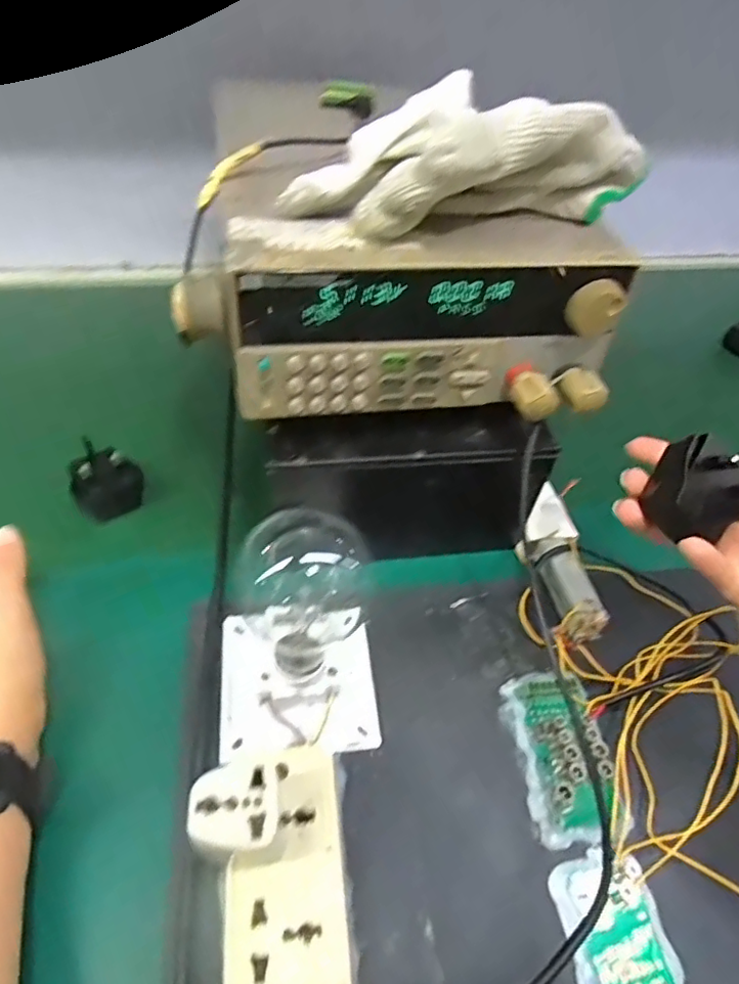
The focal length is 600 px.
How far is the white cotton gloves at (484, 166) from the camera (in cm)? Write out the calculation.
Edges: (278, 196), (647, 163)
True size ≈ 19.3 cm
Size in the image = √((647 - 278)² + (196 - 163)²) = 370 px
Distance = focal length · true size / size in the image = 600 · 19.3 / 370 = 31.3 cm
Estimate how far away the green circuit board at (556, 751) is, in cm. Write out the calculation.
Edges: (537, 672), (588, 845)
True size ≈ 10.2 cm
Size in the image = √((588 - 537)² + (845 - 672)²) = 180 px
Distance = focal length · true size / size in the image = 600 · 10.2 / 180 = 34.0 cm
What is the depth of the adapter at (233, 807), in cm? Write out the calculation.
Edges: (233, 759), (232, 856)
True size ≈ 4.4 cm
Size in the image = √((233 - 232)² + (856 - 759)²) = 97 px
Distance = focal length · true size / size in the image = 600 · 4.4 / 97 = 27.2 cm
